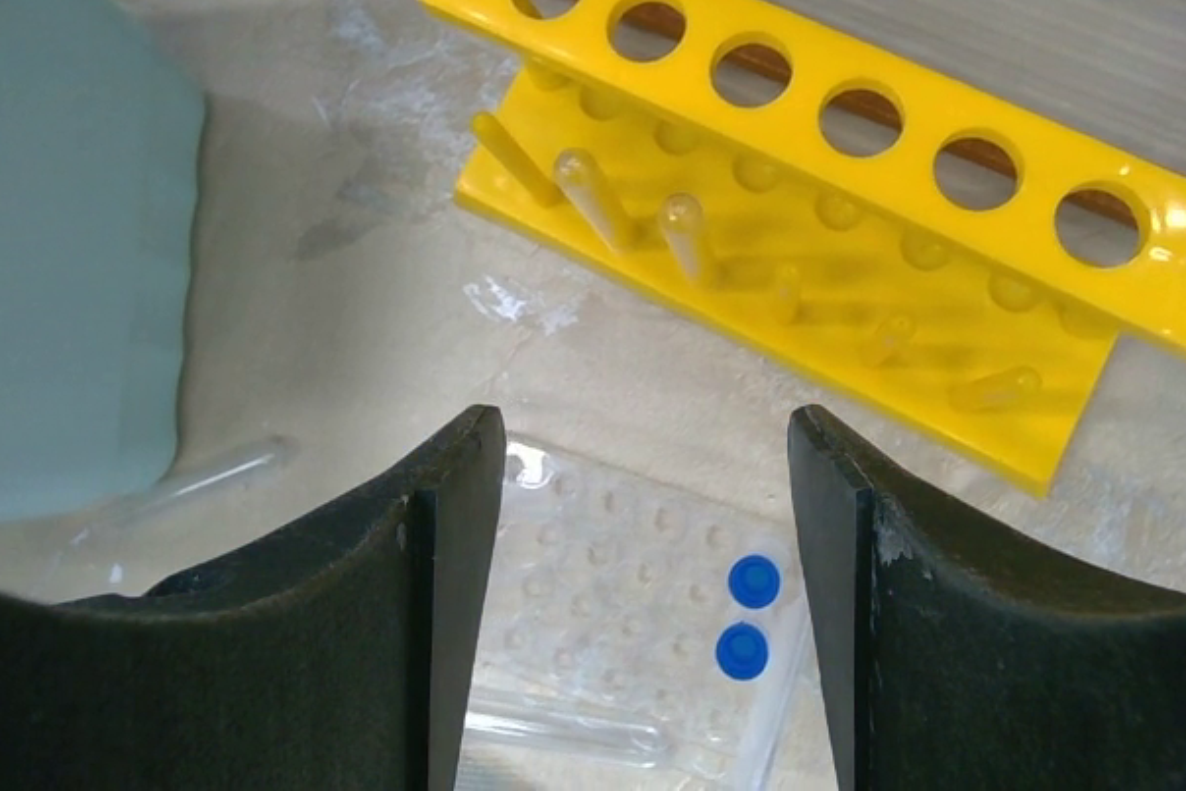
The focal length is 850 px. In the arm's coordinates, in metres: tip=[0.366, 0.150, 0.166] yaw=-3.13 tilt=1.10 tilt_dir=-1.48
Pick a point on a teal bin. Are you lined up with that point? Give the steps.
Teal bin: pixel (4, 118)
Going straight down, the gripper lands at: (720, 463)
Offset right in the image ≈ -0.188 m
Offset up in the image ≈ 0.091 m
Image right, in the arm's axes = (cos(yaw), sin(yaw)) = (cos(-3.13), sin(-3.13)) = (-1.000, -0.012)
Image up, in the arm's axes = (-sin(yaw), cos(yaw)) = (0.012, -1.000)
Move = offset right × image right + offset up × image up = -0.188 × (-1.000, -0.012) + 0.091 × (0.012, -1.000) = (0.189, -0.089) m
Goal = tip + move = (0.366, 0.150) + (0.189, -0.089) = (0.555, 0.061) m
Length of the move = √(0.189² + (-0.089)²) = 0.209 m
Lined up (within 0.02 m)? 0.209 ≥ 0.02, so no
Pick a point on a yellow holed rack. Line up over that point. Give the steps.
Yellow holed rack: pixel (923, 301)
Going straight down, the gripper lands at: (720, 463)
Offset right in the image ≈ 0.070 m
Offset up in the image ≈ 0.052 m
Image right, in the arm's axes = (cos(yaw), sin(yaw)) = (cos(-3.13), sin(-3.13)) = (-1.000, -0.012)
Image up, in the arm's axes = (-sin(yaw), cos(yaw)) = (0.012, -1.000)
Move = offset right × image right + offset up × image up = 0.070 × (-1.000, -0.012) + 0.052 × (0.012, -1.000) = (-0.069, -0.053) m
Goal = tip + move = (0.366, 0.150) + (-0.069, -0.053) = (0.297, 0.097) m
Length of the move = √((-0.069)² + (-0.053)²) = 0.087 m
Lined up before moving (within 0.02 m)? 0.087 ≥ 0.02, so no
